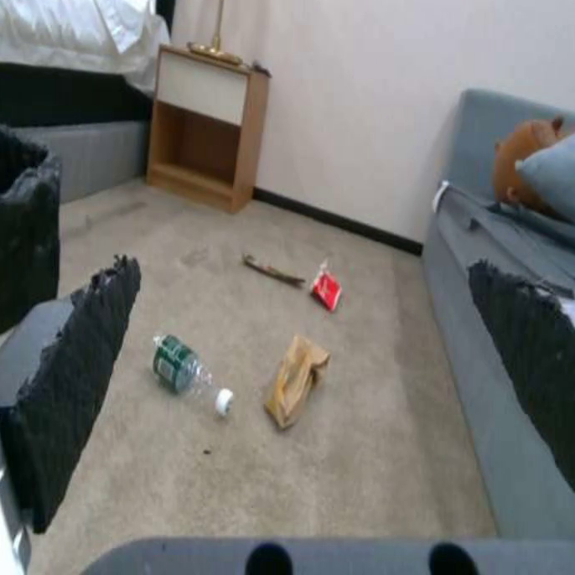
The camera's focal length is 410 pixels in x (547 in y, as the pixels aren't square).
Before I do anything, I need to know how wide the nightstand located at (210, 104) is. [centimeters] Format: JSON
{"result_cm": 46.9}
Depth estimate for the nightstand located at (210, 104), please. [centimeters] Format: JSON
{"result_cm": 162.3}
